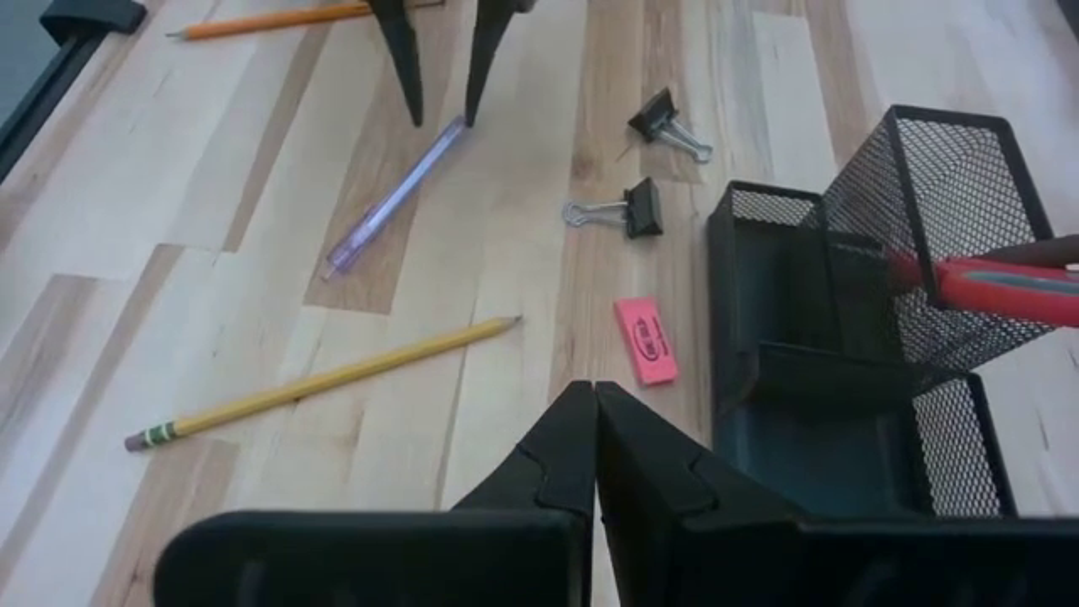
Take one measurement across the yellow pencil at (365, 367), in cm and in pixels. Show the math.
True size ≈ 19.2 cm
Edge pixels: (125, 446), (519, 317)
Size in the image = √((519 - 125)² + (446 - 317)²) = 415 px
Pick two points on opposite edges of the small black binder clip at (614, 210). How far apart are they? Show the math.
True size ≈ 5.5 cm
Edge pixels: (563, 218), (657, 205)
Size in the image = √((657 - 563)² + (218 - 205)²) = 95 px
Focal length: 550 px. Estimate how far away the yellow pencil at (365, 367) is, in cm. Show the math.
Distance from the camera = focal length × true size / size in the image = 550 × 19.2 / 415 = 25.4 cm
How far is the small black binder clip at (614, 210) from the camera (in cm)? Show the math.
Distance from the camera = focal length × true size / size in the image = 550 × 5.5 / 95 = 31.8 cm
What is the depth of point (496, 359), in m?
0.283
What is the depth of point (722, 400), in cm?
26.9
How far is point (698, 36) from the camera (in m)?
0.413
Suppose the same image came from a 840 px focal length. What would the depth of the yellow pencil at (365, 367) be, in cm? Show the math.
Distance from the camera = focal length × true size / size in the image = 840 × 19.2 / 415 = 38.9 cm
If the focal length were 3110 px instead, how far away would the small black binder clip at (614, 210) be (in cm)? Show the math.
Distance from the camera = focal length × true size / size in the image = 3110 × 5.5 / 95 = 180.1 cm
